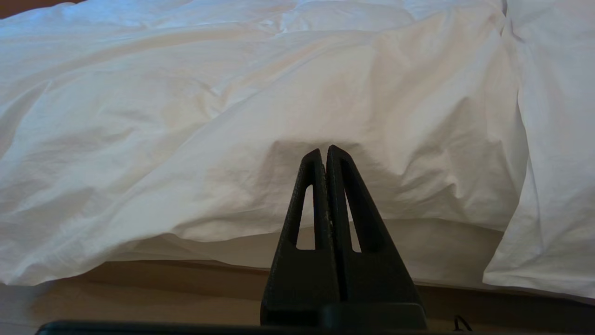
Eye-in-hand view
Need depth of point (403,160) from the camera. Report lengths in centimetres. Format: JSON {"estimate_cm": 30.8}
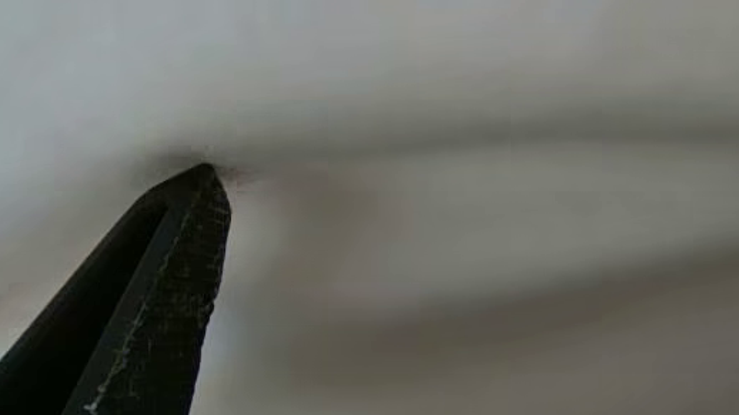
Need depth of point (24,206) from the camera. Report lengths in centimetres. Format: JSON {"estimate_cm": 14.3}
